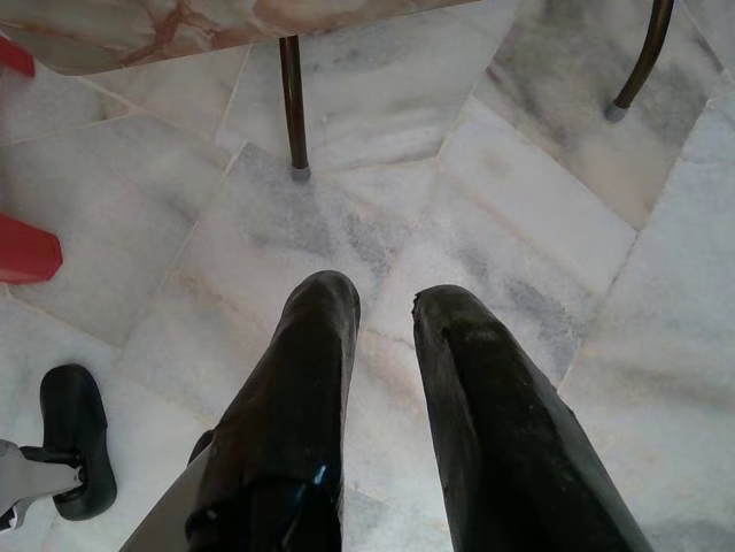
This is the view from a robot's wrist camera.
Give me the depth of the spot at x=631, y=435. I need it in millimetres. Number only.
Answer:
664
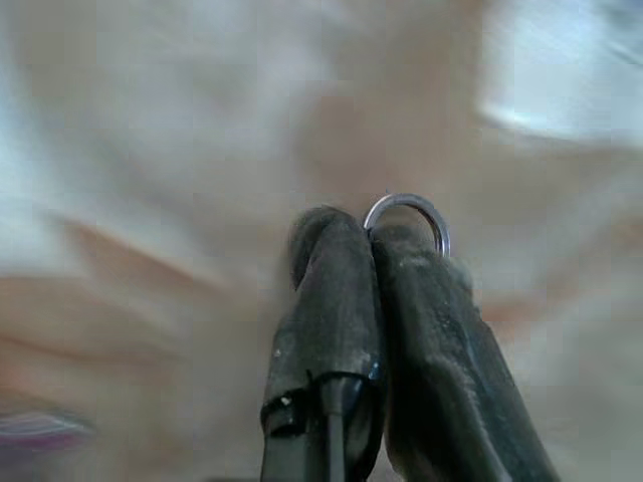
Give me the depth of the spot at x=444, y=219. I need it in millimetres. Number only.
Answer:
113
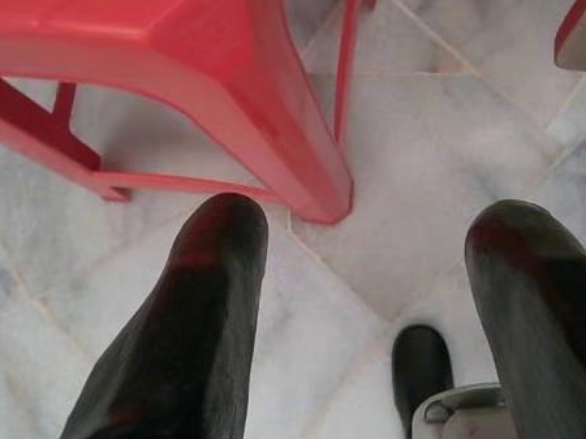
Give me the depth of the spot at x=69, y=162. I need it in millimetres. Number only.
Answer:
554
